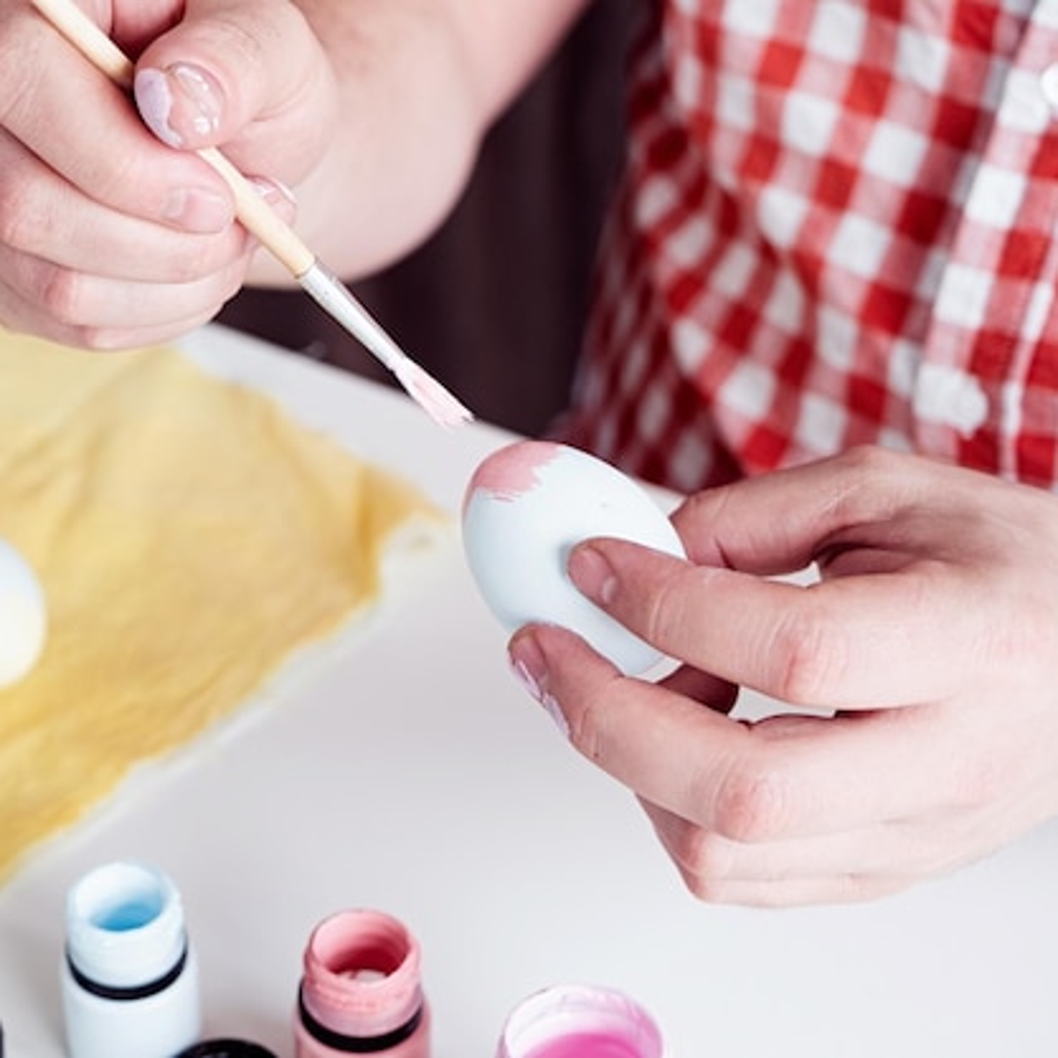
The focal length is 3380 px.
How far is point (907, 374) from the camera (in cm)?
91.7
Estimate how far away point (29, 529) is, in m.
0.901
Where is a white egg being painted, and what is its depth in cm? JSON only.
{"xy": [546, 534], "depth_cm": 73.4}
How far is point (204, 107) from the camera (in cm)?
73.1
